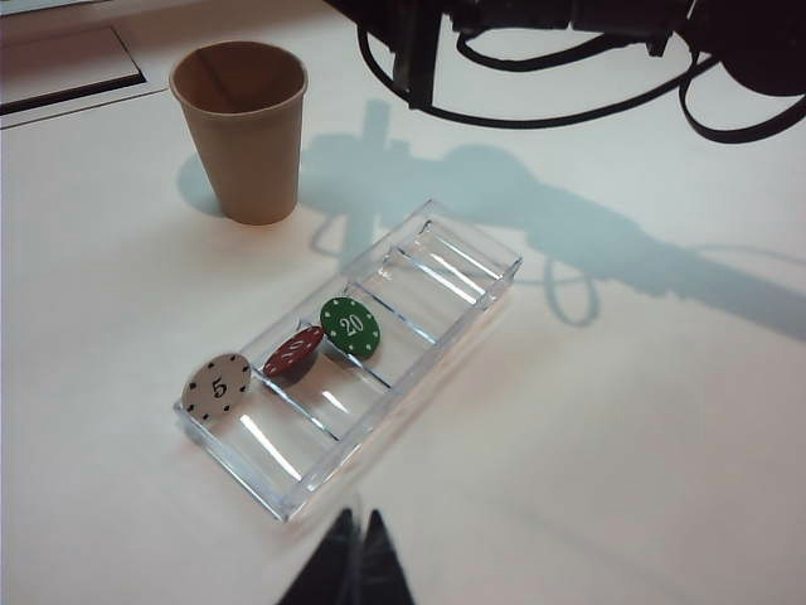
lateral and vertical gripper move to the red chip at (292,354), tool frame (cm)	left: 6; down: 9
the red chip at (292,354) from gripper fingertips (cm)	21
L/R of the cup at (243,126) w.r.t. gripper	left
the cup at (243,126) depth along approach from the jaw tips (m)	0.25
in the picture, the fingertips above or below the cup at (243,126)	below
